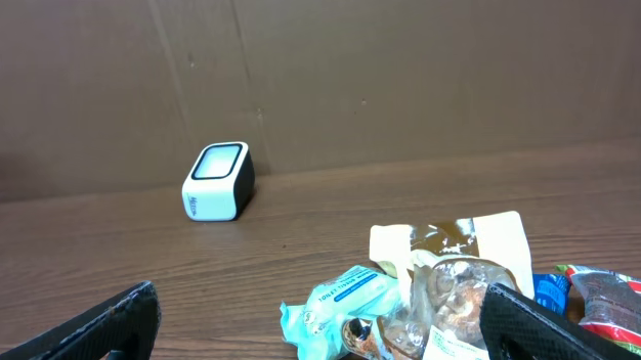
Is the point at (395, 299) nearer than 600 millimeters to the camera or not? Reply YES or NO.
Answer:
YES.
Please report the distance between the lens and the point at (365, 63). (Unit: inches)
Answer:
Estimated at 22.1 inches.
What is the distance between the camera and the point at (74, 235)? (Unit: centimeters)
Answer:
Depth: 55.3 centimeters.
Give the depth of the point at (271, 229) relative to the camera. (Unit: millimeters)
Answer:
Estimated at 480 millimeters.
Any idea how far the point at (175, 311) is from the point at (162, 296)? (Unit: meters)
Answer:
About 0.038 meters, straight-line.
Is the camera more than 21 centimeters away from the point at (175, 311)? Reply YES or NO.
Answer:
YES.
